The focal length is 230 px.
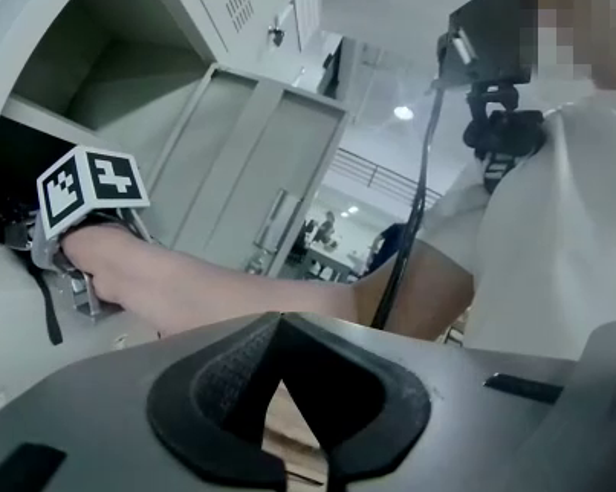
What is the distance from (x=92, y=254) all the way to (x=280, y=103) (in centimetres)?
31.3

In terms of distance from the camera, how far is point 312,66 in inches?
27.94

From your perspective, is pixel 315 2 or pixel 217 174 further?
pixel 315 2

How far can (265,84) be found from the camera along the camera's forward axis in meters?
0.298

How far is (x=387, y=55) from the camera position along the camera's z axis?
142.67 inches

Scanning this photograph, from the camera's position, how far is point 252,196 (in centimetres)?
31.4

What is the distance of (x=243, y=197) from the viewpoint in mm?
314

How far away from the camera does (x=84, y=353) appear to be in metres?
0.311

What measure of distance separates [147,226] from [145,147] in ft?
0.489

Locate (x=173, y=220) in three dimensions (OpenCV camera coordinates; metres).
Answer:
(-0.207, -0.034, 0.319)

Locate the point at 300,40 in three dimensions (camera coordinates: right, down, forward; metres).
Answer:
(-0.002, -0.590, 0.508)

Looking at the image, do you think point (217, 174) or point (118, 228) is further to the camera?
point (217, 174)

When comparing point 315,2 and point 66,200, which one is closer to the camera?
point 66,200

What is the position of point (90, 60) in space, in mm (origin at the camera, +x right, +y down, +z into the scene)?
(-530, -441, 297)

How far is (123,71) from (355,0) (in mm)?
1822

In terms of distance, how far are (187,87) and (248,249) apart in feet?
1.028

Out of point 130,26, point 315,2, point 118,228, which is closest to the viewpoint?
point 118,228

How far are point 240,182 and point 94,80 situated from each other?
1.654 ft

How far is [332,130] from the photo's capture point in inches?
12.00

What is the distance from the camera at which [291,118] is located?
0.305 metres

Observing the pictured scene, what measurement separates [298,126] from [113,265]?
0.953 feet

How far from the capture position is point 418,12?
106.8 cm

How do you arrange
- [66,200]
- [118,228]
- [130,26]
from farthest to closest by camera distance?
[130,26] > [118,228] > [66,200]
